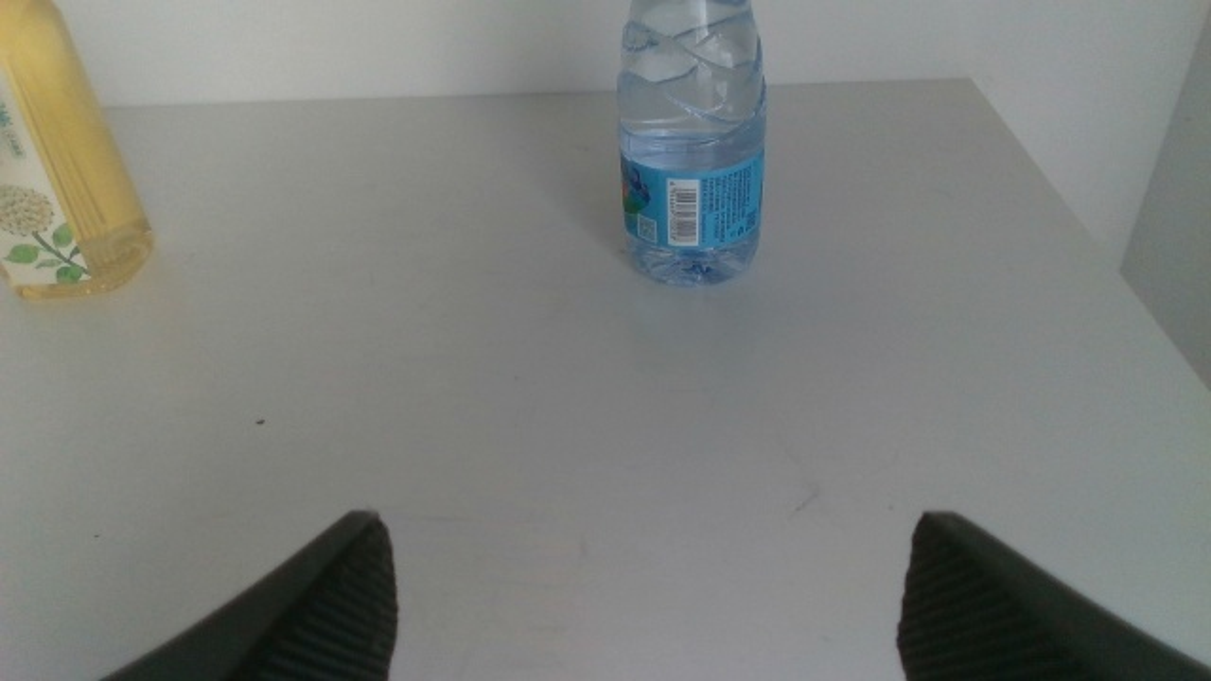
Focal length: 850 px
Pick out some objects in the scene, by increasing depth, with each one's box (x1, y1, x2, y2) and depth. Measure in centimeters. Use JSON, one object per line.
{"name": "clear plastic water bottle", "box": [617, 0, 766, 286], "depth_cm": 35.7}
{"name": "yellow liquid bottle", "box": [0, 0, 151, 299], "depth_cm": 40.9}

